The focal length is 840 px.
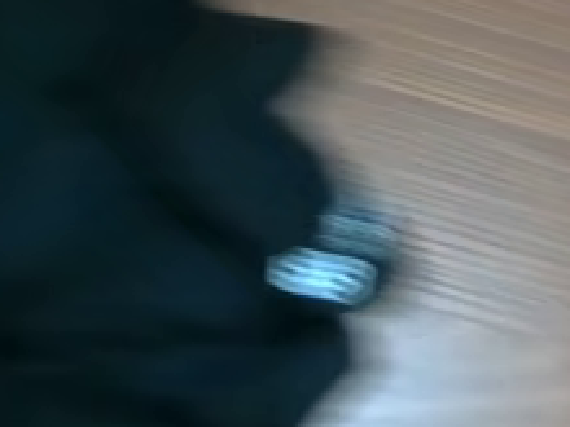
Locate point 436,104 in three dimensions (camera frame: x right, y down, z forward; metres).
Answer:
(0.065, -0.046, 0.368)

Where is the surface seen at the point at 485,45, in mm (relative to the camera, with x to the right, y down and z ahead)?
(89, -74, 381)

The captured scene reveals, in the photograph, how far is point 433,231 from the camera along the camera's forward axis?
1.155ft

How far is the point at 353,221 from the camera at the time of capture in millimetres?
325

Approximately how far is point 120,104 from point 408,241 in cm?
13.0

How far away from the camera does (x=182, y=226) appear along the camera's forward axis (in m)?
0.285

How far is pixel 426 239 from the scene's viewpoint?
350 millimetres

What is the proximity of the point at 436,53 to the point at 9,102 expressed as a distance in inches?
7.15

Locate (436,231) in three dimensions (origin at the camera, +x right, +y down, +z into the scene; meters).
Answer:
(0.063, 0.008, 0.352)

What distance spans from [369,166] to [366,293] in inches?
2.14

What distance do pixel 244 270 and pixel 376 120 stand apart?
106 millimetres

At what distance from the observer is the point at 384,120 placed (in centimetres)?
36.1

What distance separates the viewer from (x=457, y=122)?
36.8 centimetres

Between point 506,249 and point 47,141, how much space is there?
7.52 inches

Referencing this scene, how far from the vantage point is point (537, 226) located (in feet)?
1.190

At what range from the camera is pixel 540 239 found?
1.185 ft

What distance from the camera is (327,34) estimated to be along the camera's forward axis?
364mm

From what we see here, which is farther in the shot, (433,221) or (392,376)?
(433,221)

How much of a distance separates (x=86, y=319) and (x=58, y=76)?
10.0 cm
